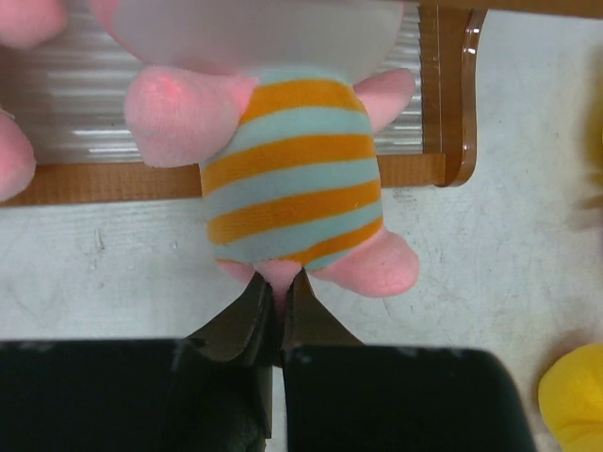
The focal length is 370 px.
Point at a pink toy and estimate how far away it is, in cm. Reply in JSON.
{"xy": [187, 117], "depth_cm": 9.7}
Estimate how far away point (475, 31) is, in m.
0.21
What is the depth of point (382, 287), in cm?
14.5
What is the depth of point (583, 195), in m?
0.29
